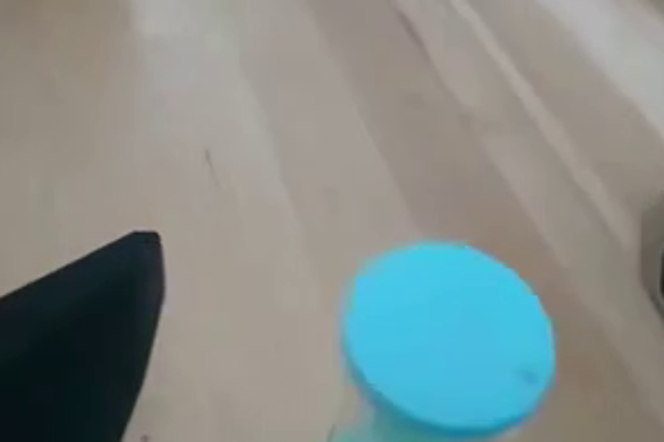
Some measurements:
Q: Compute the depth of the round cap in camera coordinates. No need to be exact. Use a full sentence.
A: By my estimate, the round cap is 0.15 metres from the camera.
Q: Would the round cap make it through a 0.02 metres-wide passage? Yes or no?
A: No
